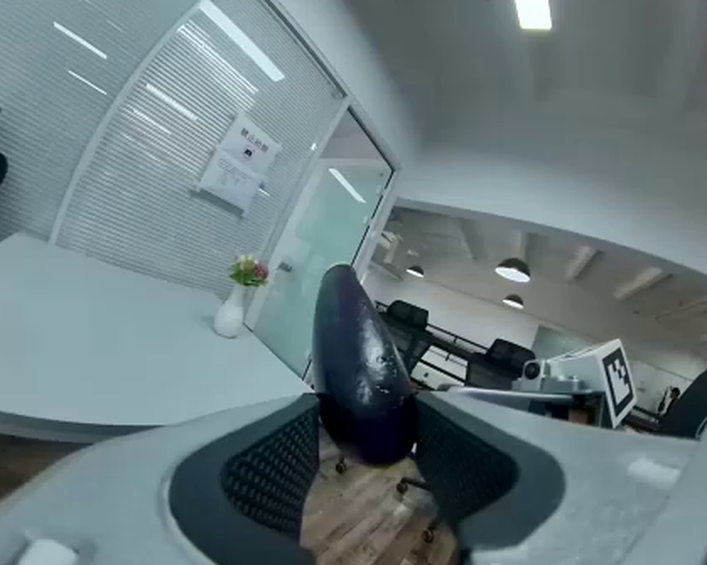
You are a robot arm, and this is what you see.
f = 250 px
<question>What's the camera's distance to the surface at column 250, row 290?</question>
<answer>The depth is 1.68m.</answer>
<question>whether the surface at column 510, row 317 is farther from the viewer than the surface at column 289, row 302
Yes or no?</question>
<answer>Yes</answer>
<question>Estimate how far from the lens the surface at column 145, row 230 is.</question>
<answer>Close to 1.07m.</answer>
